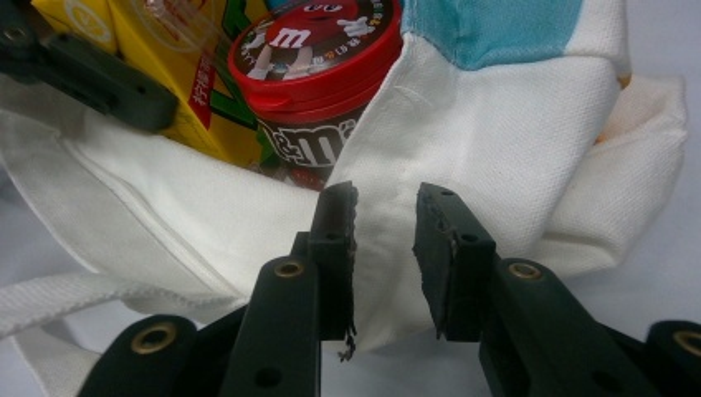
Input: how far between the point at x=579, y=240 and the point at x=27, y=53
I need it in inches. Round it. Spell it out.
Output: seven inches
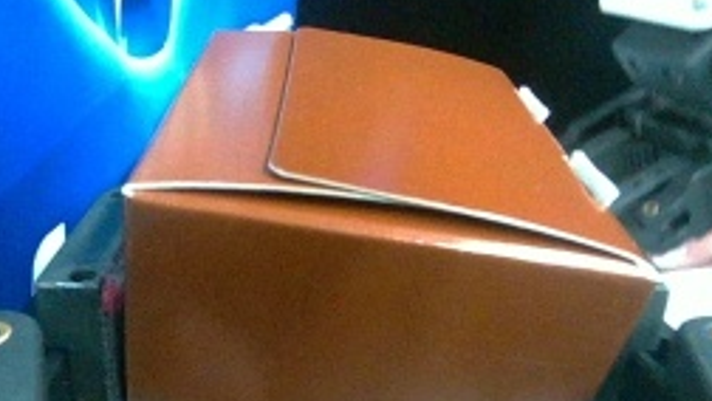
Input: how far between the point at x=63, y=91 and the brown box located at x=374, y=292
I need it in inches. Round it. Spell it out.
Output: two inches
